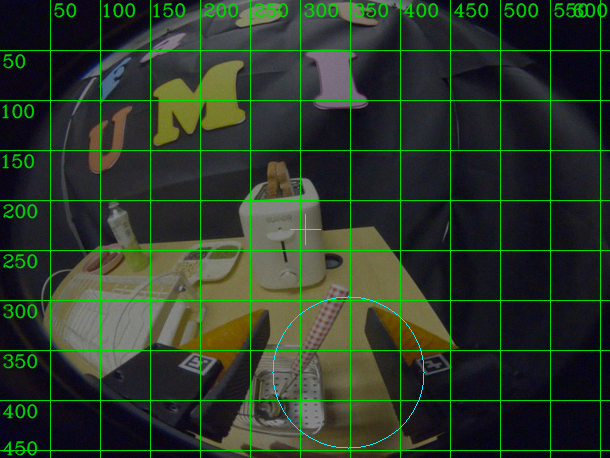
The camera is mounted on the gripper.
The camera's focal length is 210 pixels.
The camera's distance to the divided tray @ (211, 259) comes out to 44.7 centimeters.
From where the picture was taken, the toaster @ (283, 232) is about 29.6 centimeters away.
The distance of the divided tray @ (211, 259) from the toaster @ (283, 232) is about 25.7 centimeters.
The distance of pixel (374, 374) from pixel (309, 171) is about 57.0 centimeters.
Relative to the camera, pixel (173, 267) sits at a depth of 40.7 centimeters.
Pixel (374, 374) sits 16.9 centimeters from the camera.
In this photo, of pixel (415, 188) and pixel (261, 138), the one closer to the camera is pixel (261, 138).
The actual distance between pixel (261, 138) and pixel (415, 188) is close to 52.4 centimeters.
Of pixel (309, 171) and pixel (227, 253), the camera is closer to pixel (227, 253).
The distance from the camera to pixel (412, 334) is 9.0 centimeters.
